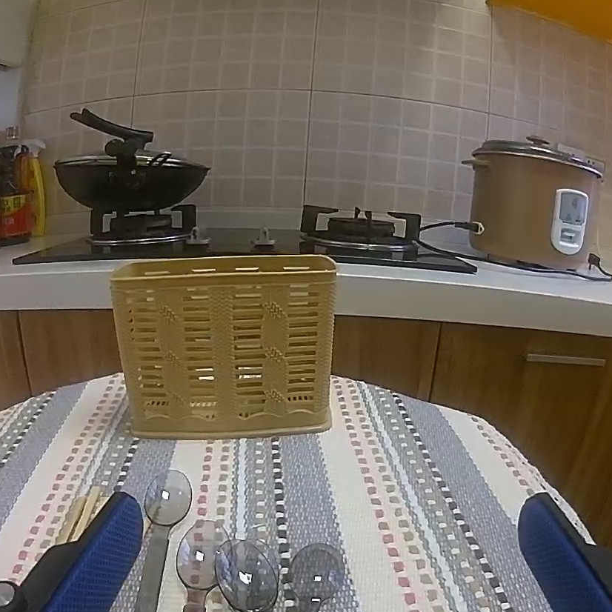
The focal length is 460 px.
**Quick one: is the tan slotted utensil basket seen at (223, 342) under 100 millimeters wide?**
no

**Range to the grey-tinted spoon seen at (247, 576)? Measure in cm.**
Approximately 25.0 centimeters.

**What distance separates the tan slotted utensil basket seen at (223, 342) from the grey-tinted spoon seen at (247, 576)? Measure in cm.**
18.1 centimeters or so.

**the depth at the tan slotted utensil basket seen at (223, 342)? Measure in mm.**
I'd estimate 352 millimeters.

